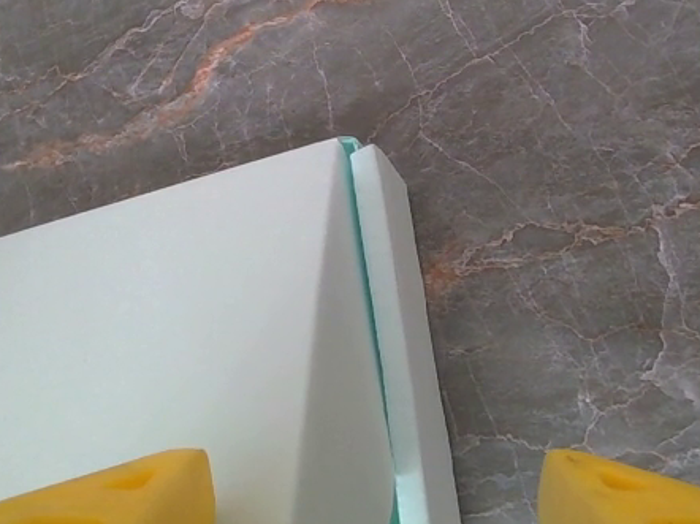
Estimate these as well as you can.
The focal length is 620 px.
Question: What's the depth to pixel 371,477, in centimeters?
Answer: 12.0 cm

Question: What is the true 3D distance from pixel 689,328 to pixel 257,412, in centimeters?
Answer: 11.1 cm

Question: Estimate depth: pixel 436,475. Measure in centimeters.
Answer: 14.6 cm

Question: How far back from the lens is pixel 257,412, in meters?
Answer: 0.108 m

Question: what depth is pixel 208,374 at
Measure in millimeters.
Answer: 118 mm

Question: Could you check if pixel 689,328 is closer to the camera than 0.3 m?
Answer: yes

